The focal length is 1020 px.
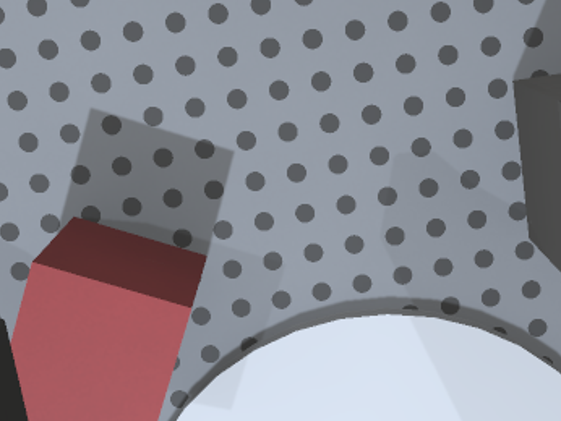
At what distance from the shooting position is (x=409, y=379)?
199 mm

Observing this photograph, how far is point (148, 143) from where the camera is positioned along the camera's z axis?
7.60 inches

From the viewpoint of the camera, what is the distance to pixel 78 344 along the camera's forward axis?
167mm

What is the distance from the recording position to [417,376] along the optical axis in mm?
199

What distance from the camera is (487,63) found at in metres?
0.189

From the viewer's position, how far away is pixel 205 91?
0.626 ft

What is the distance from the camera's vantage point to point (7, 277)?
199 millimetres

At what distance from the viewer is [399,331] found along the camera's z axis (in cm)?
19.7
